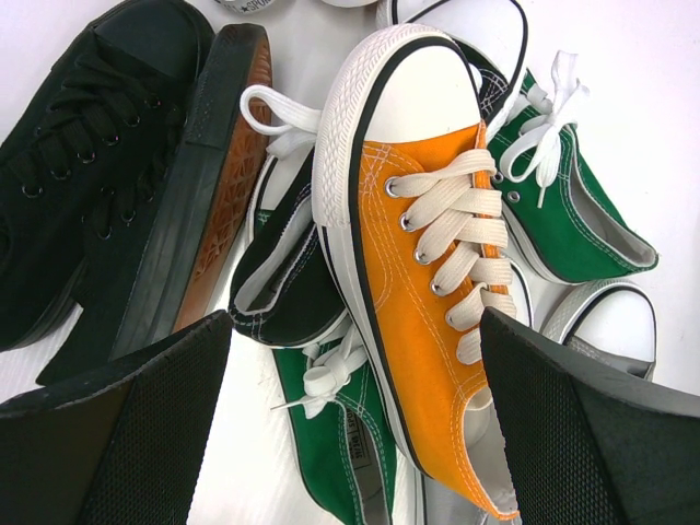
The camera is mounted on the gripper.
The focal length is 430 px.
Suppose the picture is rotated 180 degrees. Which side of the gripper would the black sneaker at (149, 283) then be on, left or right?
right
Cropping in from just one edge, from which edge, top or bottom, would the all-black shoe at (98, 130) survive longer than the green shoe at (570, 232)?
bottom
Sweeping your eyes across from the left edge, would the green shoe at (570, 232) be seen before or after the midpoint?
after
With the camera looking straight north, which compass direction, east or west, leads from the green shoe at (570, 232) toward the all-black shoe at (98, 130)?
west
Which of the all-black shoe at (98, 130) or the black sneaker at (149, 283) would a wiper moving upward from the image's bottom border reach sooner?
the black sneaker
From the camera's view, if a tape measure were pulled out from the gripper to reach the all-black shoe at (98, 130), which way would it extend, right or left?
left
